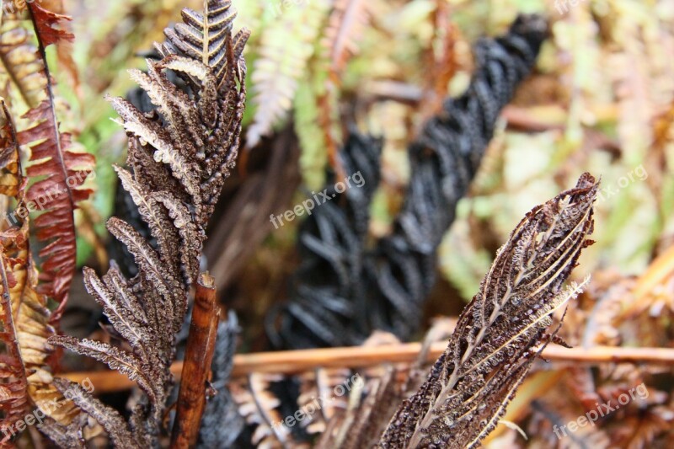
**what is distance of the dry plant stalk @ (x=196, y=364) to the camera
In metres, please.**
0.356 m.

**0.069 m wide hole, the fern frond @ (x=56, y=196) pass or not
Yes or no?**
Yes.

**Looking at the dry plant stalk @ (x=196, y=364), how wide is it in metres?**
0.011 m.

